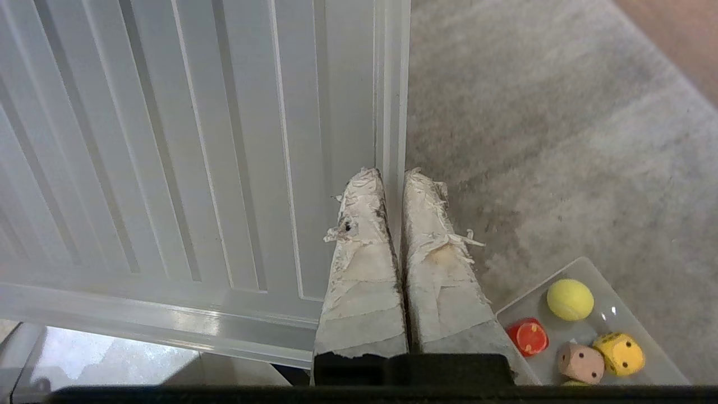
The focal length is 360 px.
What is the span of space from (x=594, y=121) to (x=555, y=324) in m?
0.395

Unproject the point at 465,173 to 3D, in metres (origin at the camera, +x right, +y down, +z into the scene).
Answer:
(0.199, -0.061, 0.689)

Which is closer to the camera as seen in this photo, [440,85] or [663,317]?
[663,317]

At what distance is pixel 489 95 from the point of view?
0.731 metres

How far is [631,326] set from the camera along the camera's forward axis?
54.3cm

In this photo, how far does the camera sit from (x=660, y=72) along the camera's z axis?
2.345 feet

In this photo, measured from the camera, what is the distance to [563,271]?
0.565m

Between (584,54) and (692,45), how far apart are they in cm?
21.1

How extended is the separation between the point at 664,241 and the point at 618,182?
12.5 cm

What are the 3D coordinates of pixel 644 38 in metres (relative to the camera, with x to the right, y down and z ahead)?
(0.583, -0.345, 0.738)

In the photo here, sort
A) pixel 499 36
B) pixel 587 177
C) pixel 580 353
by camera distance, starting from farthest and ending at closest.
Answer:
1. pixel 499 36
2. pixel 587 177
3. pixel 580 353

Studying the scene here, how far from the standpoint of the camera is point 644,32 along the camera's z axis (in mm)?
743

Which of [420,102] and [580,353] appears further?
[420,102]

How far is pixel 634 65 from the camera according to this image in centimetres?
72.2

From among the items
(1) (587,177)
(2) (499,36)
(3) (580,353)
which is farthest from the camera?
(2) (499,36)

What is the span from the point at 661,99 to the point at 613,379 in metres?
0.533

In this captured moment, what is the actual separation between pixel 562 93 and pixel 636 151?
17.2 centimetres

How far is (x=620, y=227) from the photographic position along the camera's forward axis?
640mm

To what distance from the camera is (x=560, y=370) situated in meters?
0.566

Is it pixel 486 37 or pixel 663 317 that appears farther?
pixel 486 37

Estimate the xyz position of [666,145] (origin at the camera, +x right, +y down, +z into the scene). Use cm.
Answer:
(57.2, -11.4, 67.4)

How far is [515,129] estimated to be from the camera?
70.5 cm

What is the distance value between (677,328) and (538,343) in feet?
0.825
